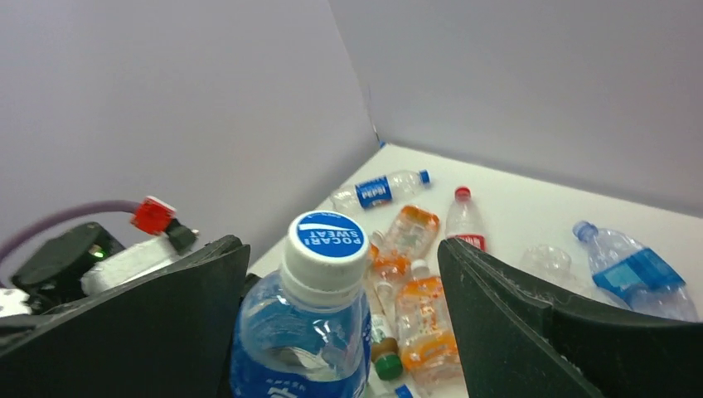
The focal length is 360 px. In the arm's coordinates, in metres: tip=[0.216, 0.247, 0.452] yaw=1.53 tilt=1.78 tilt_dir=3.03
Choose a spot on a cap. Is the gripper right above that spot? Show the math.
Cap: pixel (389, 365)
Spot straight below the gripper: below the picture
Gap right in the picture ≈ -0.077 m
Gap up in the picture ≈ 0.160 m
Picture right, in the arm's axes = (cos(yaw), sin(yaw)) = (cos(1.53), sin(1.53)) = (0.041, 0.999)
Picture up, in the arm's axes = (-sin(yaw), cos(yaw)) = (-0.999, 0.041)
Move = gap right × picture right + gap up × picture up = -0.077 × (0.041, 0.999) + 0.160 × (-0.999, 0.041) = (-0.163, -0.070) m
Target = tip + move = (0.216, 0.247) + (-0.163, -0.070) = (0.053, 0.177) m
Length of the move = √((-0.163)² + (-0.070)²) = 0.177 m
Lined up (within 0.02 m)? 0.177 ≥ 0.02, so no
